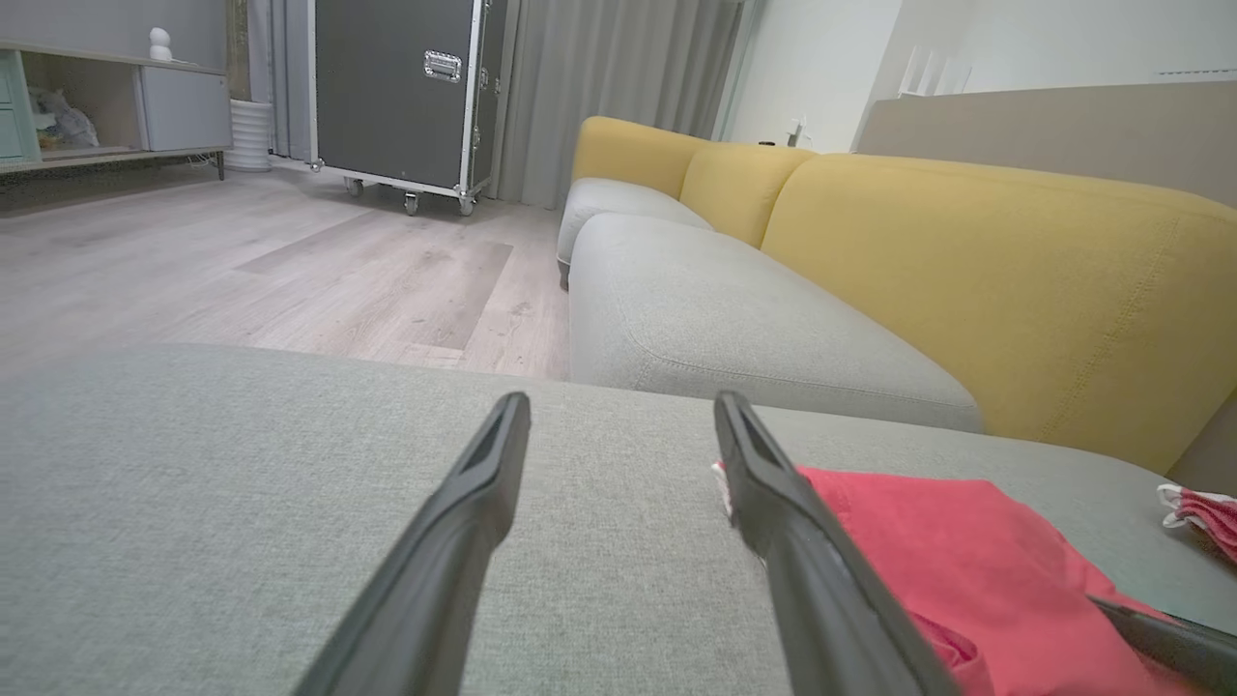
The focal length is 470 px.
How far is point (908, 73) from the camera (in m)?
1.55
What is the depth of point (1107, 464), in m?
0.50
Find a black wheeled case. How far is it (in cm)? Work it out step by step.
Position in the image: (396, 86)
Opposite edges: (315, 108), (477, 108)
Size in pixels = 477 - 315 = 162 px
Actual size ~ 73.8 cm
Depth = focal length * actual size / size in pixels = 470 * 73.8 / 162 = 214.1 cm
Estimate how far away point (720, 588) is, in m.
0.21
